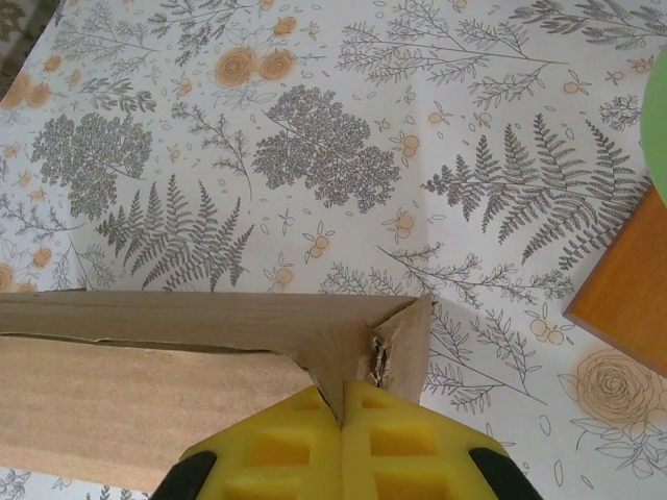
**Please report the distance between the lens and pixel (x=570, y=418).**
22.5 cm

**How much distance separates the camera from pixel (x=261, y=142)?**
33.1 cm

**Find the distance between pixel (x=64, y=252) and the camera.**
36.7 cm

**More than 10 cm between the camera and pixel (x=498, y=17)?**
yes

